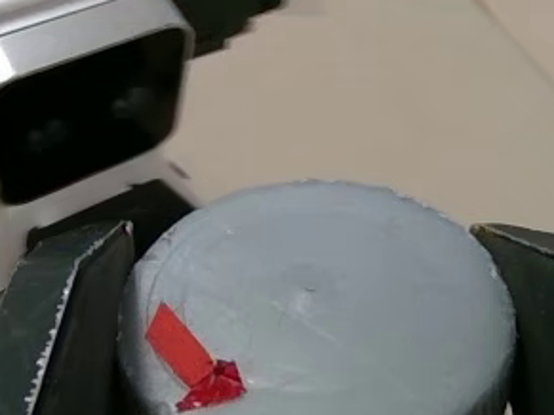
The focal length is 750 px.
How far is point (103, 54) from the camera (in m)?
0.131
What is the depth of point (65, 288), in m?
0.077
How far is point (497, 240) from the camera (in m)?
0.096
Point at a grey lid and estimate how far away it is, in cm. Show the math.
Location: (316, 335)
Edge pixels: (120, 349), (511, 349)
Apparent size = 511 - 120 = 391 px
Real size ≈ 4.4 cm
Distance = focal length · real size / apparent size = 750 · 4.4 / 391 = 8.4 cm
